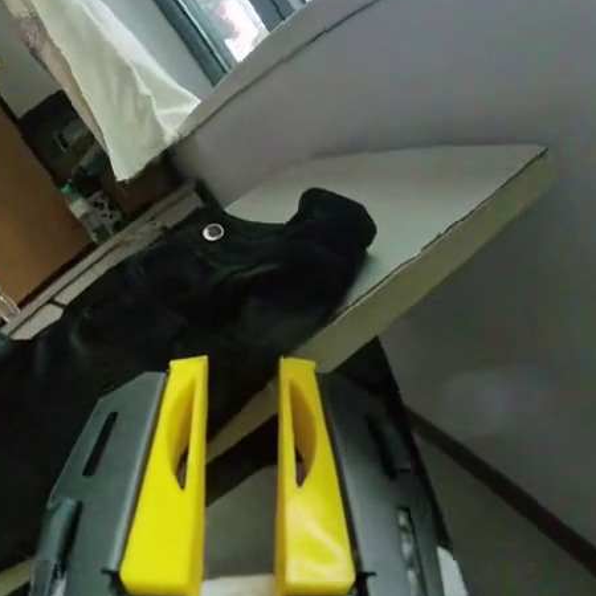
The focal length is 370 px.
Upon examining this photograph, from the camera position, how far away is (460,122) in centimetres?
34.6

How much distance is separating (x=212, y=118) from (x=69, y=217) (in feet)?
2.640

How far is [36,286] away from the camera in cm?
123.9

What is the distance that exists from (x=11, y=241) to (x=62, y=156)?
1.626 ft

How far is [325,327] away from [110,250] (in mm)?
1205

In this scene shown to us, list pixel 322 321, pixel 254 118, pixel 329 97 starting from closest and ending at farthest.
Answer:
1. pixel 322 321
2. pixel 329 97
3. pixel 254 118

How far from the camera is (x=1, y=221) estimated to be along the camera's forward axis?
3.826ft

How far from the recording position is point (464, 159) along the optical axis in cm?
30.5

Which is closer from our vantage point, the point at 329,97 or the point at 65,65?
the point at 329,97

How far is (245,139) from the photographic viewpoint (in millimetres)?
799

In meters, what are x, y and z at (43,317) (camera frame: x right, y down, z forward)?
(-0.902, 0.040, 1.131)

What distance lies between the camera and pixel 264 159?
0.794 meters

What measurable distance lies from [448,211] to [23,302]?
60.77 inches

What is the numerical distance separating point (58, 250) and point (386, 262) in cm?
144.1

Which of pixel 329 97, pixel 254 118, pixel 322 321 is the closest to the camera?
pixel 322 321

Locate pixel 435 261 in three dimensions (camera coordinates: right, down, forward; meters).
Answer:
(0.082, -0.023, 0.220)

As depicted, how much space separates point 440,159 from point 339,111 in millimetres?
216

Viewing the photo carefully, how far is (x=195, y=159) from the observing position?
1.197 m

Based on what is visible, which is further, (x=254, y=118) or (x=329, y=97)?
(x=254, y=118)

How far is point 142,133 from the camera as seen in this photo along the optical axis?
3.431 ft

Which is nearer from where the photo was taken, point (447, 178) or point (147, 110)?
point (447, 178)

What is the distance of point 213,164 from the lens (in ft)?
3.566

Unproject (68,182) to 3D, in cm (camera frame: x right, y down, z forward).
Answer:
(-89.9, -50.2, 129.9)
